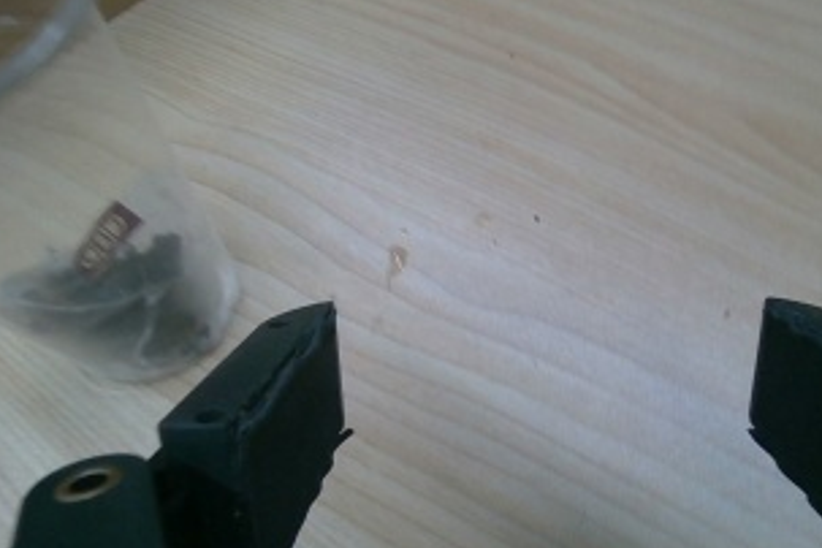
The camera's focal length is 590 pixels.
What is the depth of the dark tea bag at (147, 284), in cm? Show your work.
True size ≈ 5.0 cm
Opposite edges: (62, 351), (216, 231)
Apparent size = sqrt((216 - 62)^2 + (351 - 231)^2) = 195 px
Distance from the camera = focal length * true size / apparent size = 590 * 5.0 / 195 = 15.1 cm
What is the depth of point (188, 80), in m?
0.230
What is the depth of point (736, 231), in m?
0.183
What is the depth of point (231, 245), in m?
0.189
